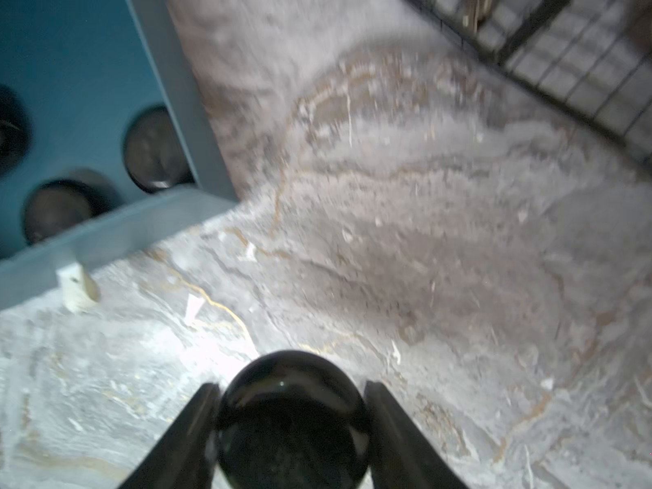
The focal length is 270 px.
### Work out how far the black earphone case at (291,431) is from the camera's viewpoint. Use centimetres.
Close to 7.7 centimeters.

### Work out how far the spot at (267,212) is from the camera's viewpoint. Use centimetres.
Close to 16.5 centimeters.

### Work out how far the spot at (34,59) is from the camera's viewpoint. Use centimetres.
Close to 16.0 centimeters.

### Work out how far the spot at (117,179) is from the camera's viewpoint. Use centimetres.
Close to 16.4 centimeters.

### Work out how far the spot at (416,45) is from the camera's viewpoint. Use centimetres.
Close to 16.4 centimeters.

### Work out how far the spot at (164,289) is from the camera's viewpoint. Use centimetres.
Close to 16.5 centimeters.

